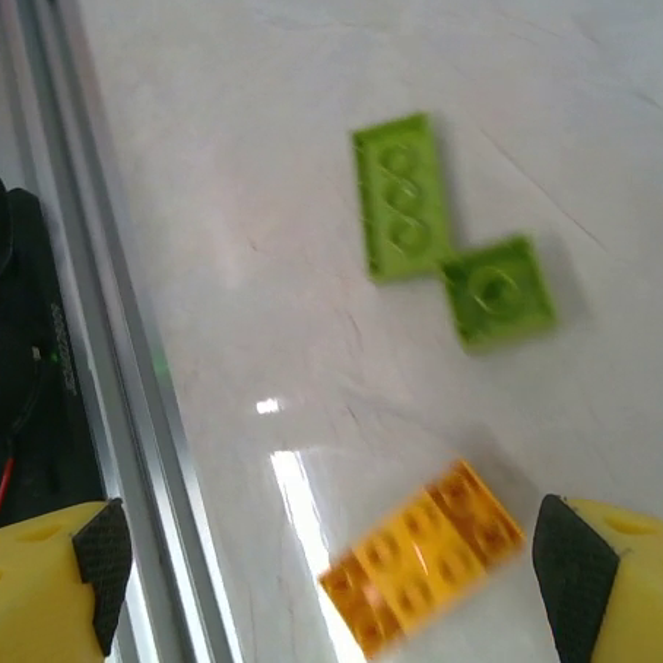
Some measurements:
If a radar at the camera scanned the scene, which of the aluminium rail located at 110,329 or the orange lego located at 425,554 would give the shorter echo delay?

the orange lego

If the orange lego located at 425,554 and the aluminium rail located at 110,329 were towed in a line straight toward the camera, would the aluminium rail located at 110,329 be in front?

no

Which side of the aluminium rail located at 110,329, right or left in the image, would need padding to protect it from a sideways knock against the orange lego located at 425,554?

right

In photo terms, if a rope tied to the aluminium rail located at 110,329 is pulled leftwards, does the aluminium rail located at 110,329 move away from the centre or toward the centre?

away from the centre

